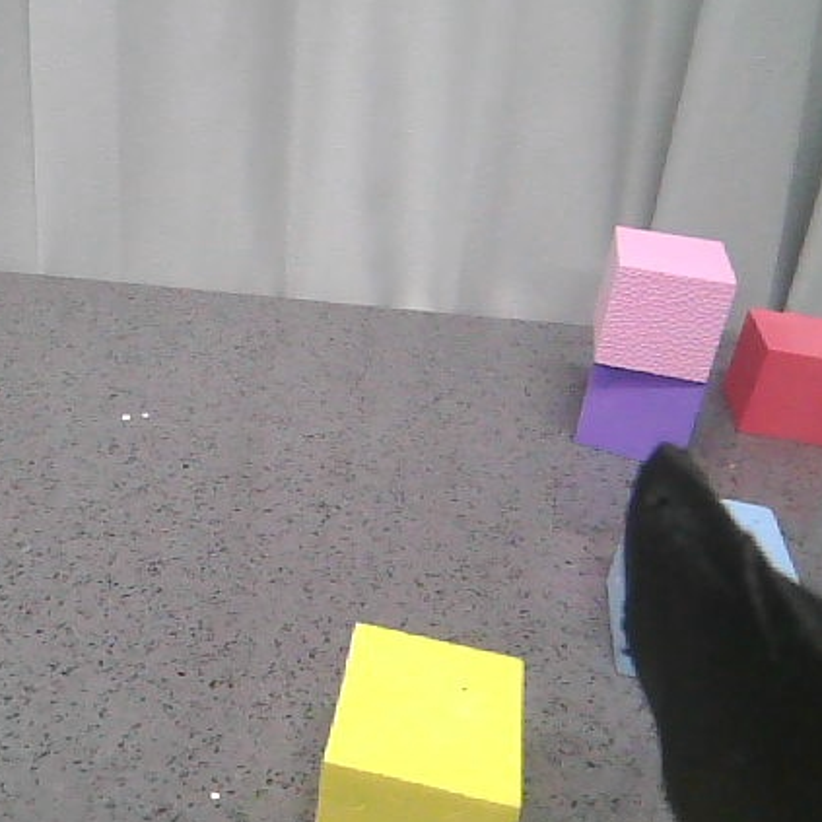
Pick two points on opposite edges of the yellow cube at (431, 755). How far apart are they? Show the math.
Physical size ≈ 6.0 cm
Opposite edges: (326, 741), (522, 768)
Size in pixels = √((522 - 326)² + (768 - 741)²) = 198 px
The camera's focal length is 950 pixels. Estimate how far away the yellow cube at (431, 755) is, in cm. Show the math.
Distance = focal length · physical size / size in pixels = 950 · 6.0 / 198 = 28.8 cm
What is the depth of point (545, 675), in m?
0.408
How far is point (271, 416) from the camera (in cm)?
56.9
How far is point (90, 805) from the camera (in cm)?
33.7
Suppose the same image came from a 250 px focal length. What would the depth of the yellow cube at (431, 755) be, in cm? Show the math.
Distance = focal length · physical size / size in pixels = 250 · 6.0 / 198 = 7.6 cm
